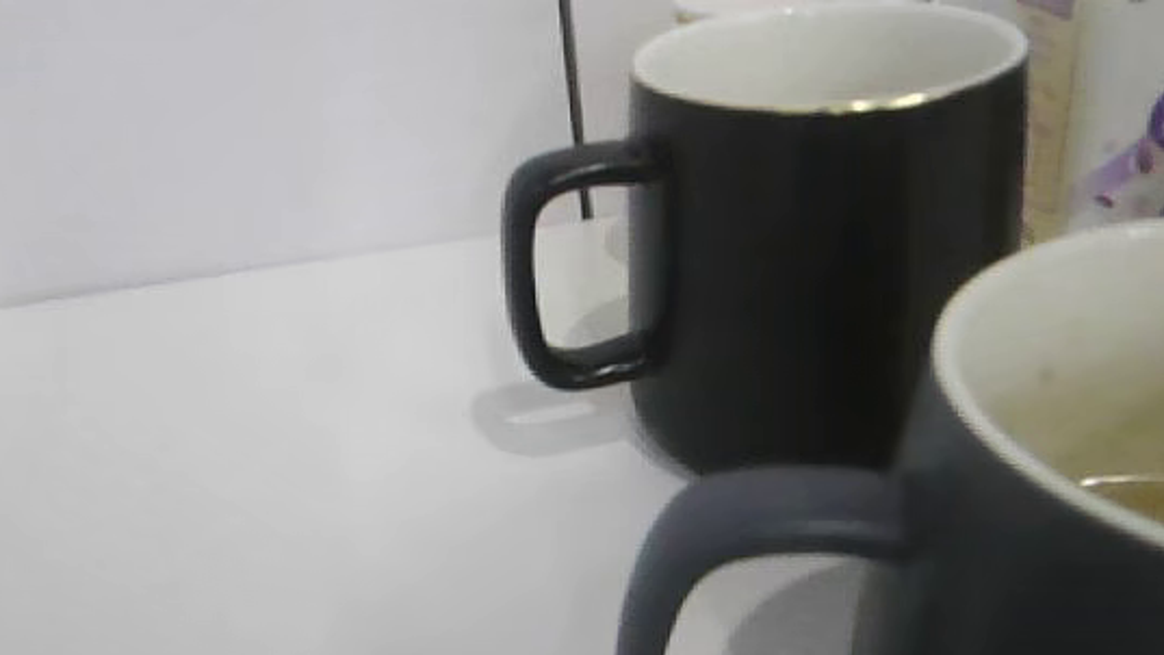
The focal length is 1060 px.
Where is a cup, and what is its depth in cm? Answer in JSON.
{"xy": [820, 161], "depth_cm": 19.7}
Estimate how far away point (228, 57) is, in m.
0.34
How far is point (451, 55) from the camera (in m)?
0.35
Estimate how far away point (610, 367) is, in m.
0.24
